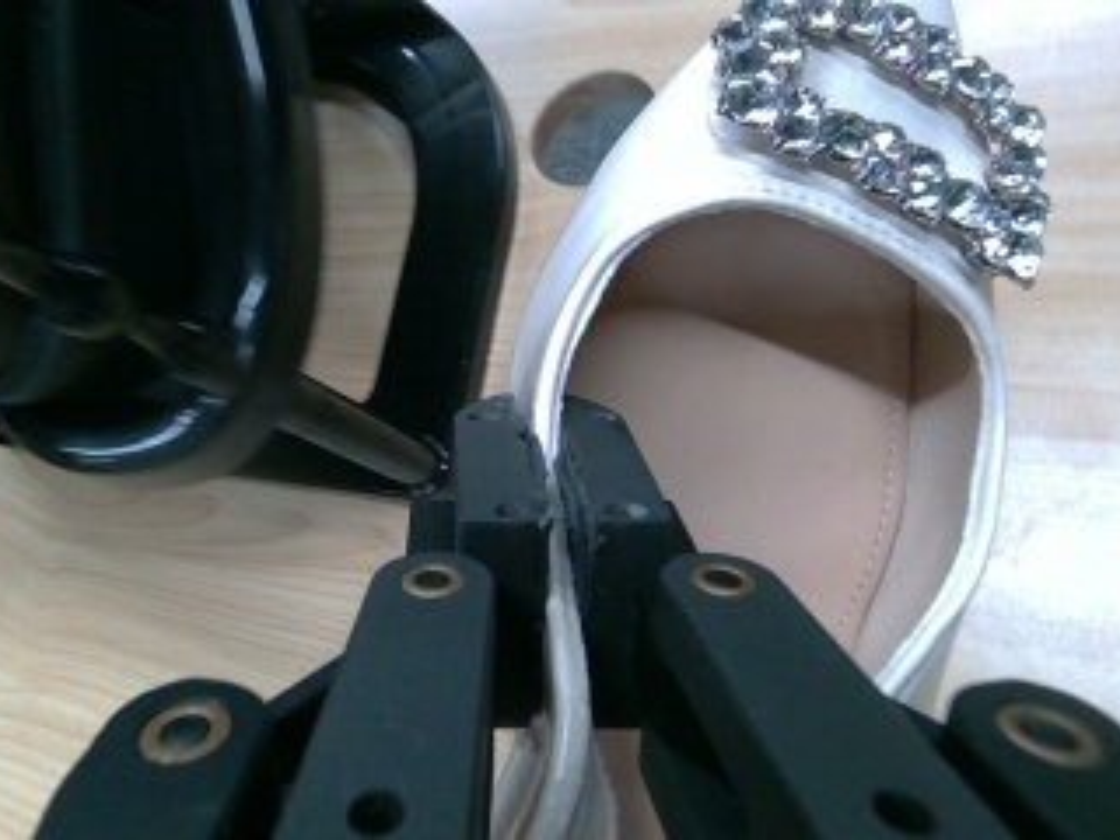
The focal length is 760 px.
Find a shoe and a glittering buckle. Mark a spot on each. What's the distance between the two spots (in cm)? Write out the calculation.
Shoe: pixel (757, 309), depth ≈ 14.8 cm
Glittering buckle: pixel (995, 211), depth ≈ 9.9 cm
Gap in the image plane ≈ 1.4 cm
Depth gap = 14.8 - 9.9 = 4.9 cm
Total distance = √(gap in the image plane² + depth gap²) = √(1.4² + 4.9²) = 5.1 cm
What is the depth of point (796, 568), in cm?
13.9
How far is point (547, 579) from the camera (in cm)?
8.3
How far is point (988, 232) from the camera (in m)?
0.10
